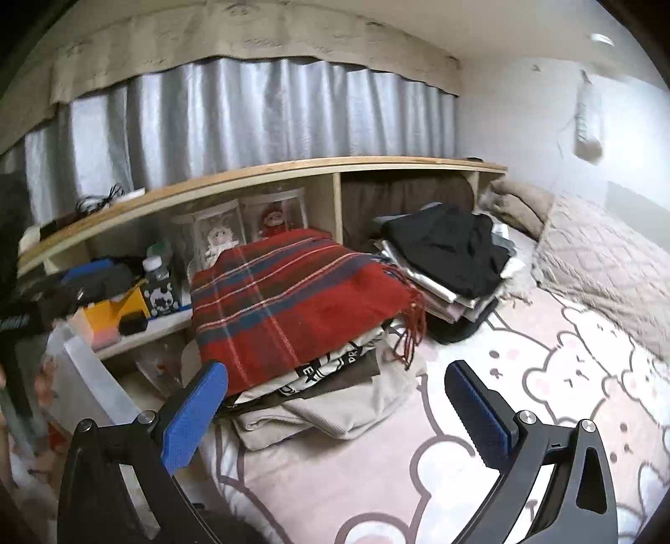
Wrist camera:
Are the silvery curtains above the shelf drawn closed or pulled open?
Drawn closed
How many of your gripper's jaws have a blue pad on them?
Two
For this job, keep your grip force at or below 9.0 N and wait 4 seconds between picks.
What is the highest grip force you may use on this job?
The highest grip force I may use is 9.0 N.
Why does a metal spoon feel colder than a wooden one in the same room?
Metal conducts heat away from the skin faster than wood does.
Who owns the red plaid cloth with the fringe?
I can't tell from the photo who owns it.
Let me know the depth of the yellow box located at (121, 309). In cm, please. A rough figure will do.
I'd say 45cm.
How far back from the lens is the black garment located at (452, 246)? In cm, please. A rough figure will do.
The depth is 52cm.
